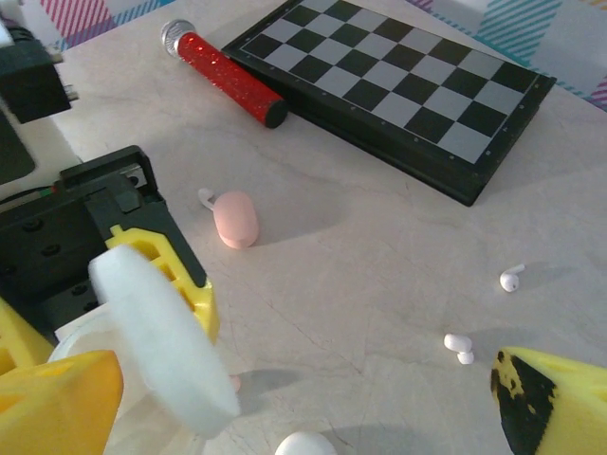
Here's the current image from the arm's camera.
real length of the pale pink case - 2.4 inches
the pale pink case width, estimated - 1.7 inches
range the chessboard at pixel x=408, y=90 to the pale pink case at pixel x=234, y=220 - 9.6 inches
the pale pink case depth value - 14.3 inches
